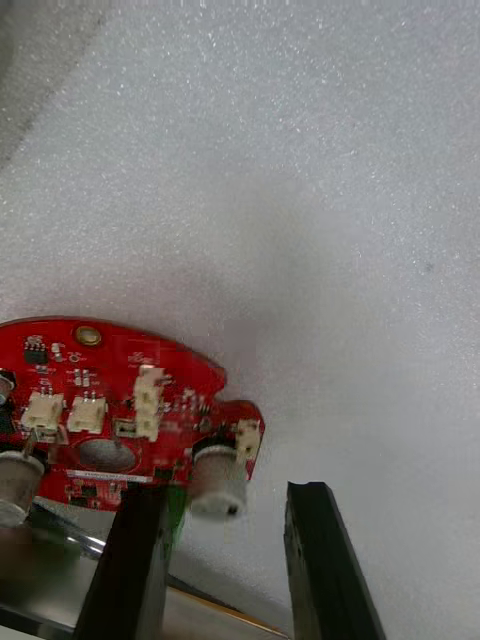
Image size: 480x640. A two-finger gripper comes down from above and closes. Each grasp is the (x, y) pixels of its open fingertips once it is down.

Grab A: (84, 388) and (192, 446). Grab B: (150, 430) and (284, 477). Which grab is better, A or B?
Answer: B

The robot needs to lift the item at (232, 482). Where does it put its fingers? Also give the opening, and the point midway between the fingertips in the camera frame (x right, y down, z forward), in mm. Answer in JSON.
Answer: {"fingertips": [[175, 429], [267, 474]], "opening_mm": 36, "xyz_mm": [-2, 42, 116]}

